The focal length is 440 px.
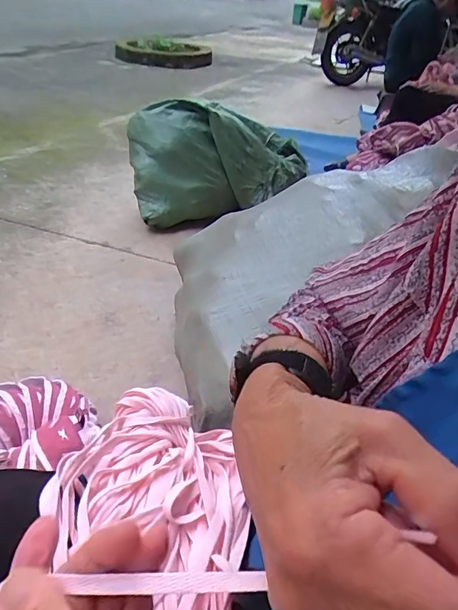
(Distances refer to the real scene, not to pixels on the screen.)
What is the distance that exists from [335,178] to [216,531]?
2.950 ft

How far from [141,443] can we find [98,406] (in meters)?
0.693

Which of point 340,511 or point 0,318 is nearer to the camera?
point 340,511

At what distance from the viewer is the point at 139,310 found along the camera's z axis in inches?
48.57

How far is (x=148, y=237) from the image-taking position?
5.425ft

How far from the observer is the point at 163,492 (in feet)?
1.063

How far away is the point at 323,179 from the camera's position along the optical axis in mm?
1064

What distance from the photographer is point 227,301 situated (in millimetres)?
764

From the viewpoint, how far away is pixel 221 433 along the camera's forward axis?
1.356ft

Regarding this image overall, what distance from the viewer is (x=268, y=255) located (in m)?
0.832

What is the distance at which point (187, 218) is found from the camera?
172.2 cm

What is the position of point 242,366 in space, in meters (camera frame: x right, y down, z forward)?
(0.008, 0.035, 0.251)

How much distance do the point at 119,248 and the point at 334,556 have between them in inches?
61.00

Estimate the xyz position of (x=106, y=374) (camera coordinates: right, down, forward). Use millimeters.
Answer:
(-295, 167, 1055)

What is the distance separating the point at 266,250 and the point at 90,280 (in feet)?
2.417

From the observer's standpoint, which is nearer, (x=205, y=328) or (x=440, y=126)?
(x=205, y=328)

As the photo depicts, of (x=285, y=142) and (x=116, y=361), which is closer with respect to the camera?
(x=116, y=361)

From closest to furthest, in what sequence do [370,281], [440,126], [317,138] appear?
[370,281] < [440,126] < [317,138]

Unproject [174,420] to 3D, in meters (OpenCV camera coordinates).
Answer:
(-0.048, 0.101, 0.383)

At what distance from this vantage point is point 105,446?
0.345 m

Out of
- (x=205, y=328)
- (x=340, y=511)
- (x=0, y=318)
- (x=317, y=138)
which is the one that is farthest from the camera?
(x=317, y=138)

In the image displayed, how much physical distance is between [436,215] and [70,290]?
48.17 inches

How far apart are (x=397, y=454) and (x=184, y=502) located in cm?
22.2
